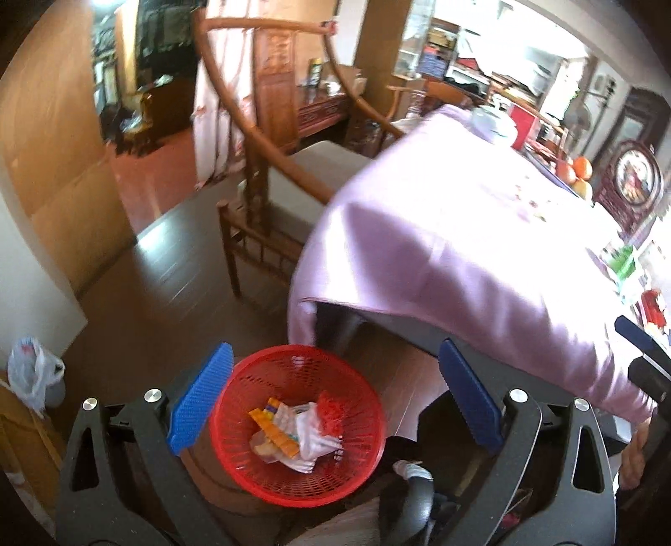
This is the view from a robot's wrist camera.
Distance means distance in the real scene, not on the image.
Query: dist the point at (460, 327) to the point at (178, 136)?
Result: Approximately 124.7 in
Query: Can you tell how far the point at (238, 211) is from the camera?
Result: Approximately 26.7 in
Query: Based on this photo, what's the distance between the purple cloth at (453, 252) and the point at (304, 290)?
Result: Approximately 4.7 in
